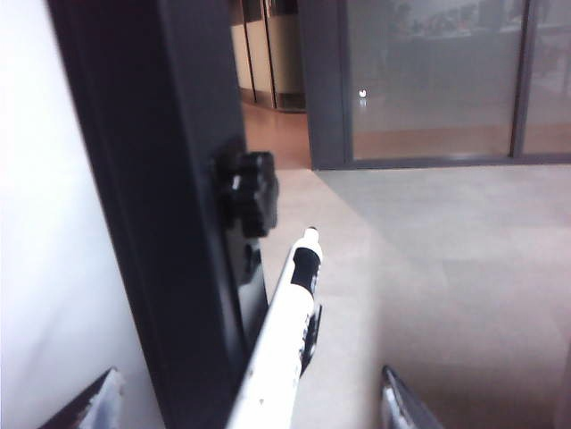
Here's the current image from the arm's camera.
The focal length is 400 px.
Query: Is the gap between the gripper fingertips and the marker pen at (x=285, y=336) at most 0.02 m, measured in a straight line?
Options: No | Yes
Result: No
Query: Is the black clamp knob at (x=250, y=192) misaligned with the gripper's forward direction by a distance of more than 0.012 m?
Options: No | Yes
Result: Yes
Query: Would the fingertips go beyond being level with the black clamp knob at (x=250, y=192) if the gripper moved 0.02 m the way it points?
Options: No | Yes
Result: No
